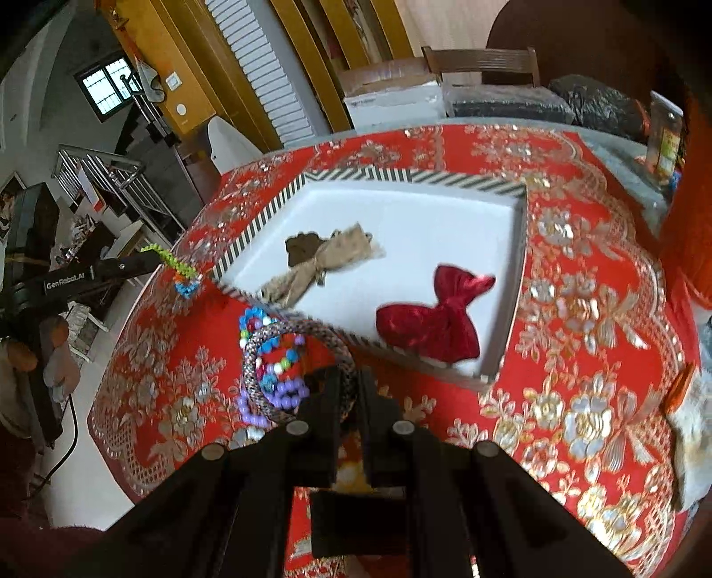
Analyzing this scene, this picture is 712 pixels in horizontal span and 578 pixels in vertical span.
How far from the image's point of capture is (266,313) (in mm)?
275

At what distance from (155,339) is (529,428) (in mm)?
467

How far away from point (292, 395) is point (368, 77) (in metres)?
1.026

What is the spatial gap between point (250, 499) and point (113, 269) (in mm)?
204

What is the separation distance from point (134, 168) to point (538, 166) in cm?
243.2

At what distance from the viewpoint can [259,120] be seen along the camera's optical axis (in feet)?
3.283

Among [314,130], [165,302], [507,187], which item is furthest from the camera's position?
[314,130]

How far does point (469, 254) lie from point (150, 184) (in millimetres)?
2417

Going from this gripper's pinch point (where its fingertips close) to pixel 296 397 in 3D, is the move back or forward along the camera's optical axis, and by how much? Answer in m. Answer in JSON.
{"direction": "forward", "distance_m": 0.070}

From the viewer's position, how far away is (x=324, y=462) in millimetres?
69

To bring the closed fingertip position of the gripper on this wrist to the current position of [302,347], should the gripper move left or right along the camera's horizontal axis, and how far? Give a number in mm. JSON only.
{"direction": "left", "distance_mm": 37}

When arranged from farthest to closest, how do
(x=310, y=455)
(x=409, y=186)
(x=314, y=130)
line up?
(x=314, y=130) → (x=409, y=186) → (x=310, y=455)

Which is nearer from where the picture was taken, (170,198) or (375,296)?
(375,296)

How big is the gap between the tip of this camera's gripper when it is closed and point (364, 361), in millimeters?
91

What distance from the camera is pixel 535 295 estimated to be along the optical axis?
19.6cm

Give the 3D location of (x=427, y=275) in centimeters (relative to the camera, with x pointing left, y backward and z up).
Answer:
(-7.8, -24.5, 2.7)

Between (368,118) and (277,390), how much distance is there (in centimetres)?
68.0

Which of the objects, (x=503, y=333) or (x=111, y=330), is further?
(x=111, y=330)

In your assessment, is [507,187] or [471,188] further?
[471,188]

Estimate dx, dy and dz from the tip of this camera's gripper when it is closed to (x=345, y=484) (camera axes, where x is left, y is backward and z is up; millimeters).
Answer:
(0, -36, -94)

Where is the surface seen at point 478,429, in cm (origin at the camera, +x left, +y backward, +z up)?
(-9.4, -15.8, -8.7)

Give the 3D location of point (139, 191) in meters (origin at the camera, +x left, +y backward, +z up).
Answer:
(1.708, -1.667, 0.945)

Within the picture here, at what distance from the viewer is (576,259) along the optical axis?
19.5cm

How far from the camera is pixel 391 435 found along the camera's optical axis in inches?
2.95

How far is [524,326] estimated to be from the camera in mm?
186

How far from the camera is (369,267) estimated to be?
27.6cm

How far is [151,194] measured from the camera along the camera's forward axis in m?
1.737
